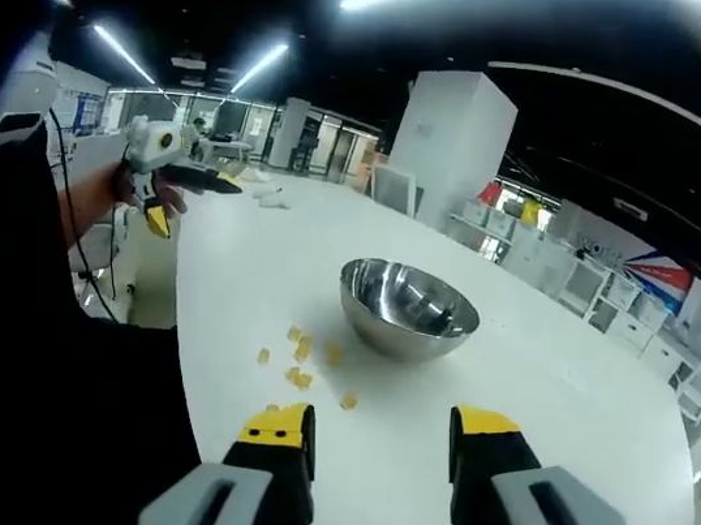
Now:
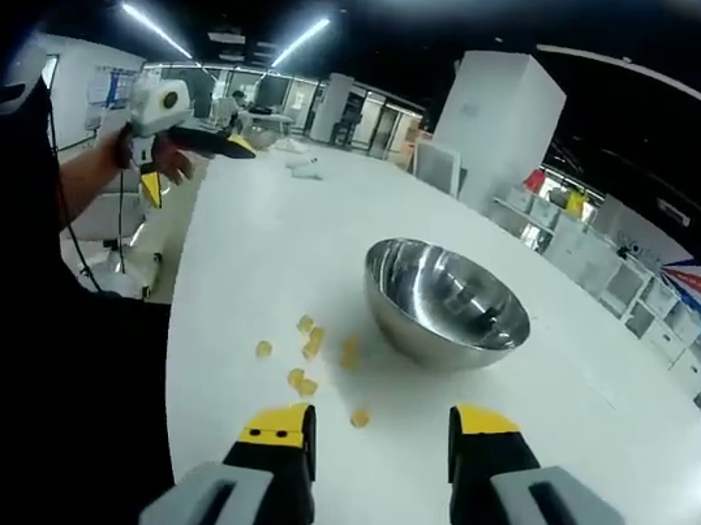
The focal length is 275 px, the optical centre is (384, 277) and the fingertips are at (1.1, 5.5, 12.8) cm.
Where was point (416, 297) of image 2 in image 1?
[383, 307]
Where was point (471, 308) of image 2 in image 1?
[429, 311]
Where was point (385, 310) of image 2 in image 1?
[360, 317]
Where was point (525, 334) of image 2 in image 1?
[475, 325]
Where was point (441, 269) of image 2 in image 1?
[401, 281]
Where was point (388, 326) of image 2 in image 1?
[364, 329]
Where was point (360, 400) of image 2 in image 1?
[346, 390]
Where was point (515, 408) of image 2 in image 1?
[487, 397]
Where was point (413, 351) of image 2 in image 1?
[386, 347]
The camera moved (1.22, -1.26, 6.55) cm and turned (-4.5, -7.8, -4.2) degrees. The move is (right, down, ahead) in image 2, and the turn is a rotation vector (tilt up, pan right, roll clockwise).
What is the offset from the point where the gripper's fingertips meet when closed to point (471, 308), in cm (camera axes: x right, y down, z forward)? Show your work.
In image 1: (429, 311)
Lens distortion: too large to triangulate
Depth by eye ~ 32.9 cm
Right of the camera ~ 10.8 cm
Down from the camera ~ 3.8 cm
From the fingertips = (right, down, depth) - fingertips = (10.8, 3.8, 32.9) - (1.1, 5.5, 12.8) = (9.7, -1.7, 20.1) cm
Would closing now pinch that exact spot? no
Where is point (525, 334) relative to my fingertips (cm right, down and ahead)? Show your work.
In image 1: (475, 325)
Lens distortion: too large to triangulate
Depth by eye ~ 26.0 cm
Right of the camera ~ 15.0 cm
Down from the camera ~ 6.0 cm
From the fingertips = (right, down, depth) - fingertips = (15.0, 6.0, 26.0) - (1.1, 5.5, 12.8) = (13.9, 0.5, 13.2) cm
Would closing now pinch that exact spot? no
